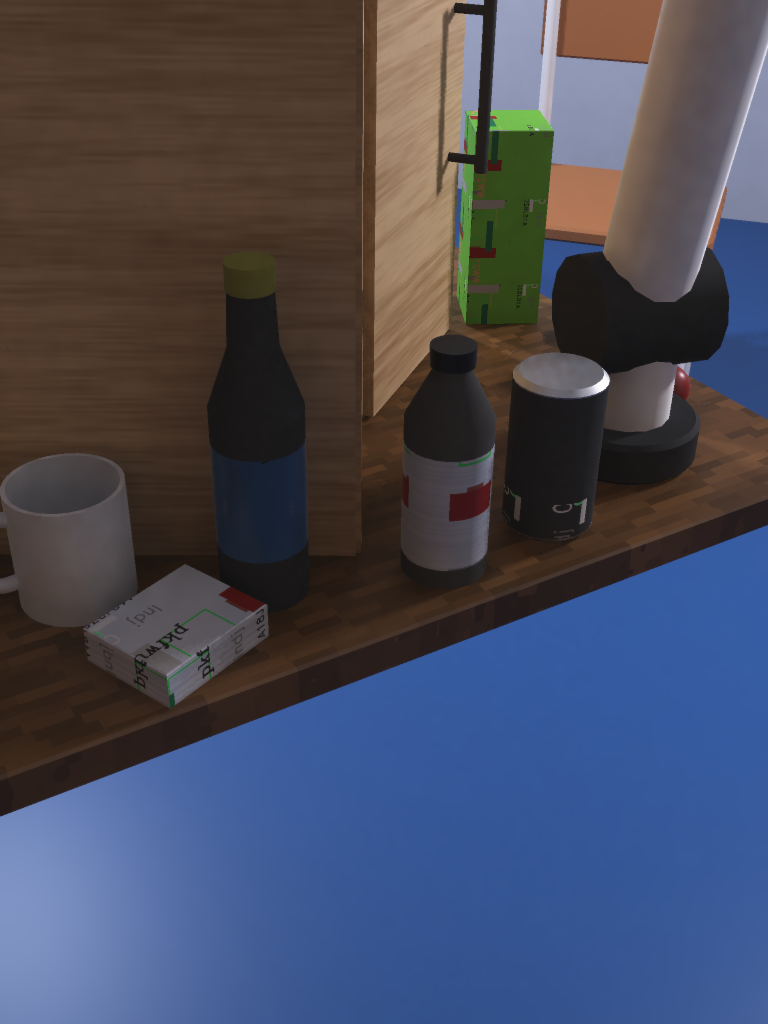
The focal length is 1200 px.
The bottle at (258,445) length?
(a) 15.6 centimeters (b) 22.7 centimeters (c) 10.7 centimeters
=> b
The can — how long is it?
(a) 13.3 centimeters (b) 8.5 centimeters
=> a
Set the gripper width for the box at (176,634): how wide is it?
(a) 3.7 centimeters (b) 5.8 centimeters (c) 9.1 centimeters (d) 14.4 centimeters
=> c
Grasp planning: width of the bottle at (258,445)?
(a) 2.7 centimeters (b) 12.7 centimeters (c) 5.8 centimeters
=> c
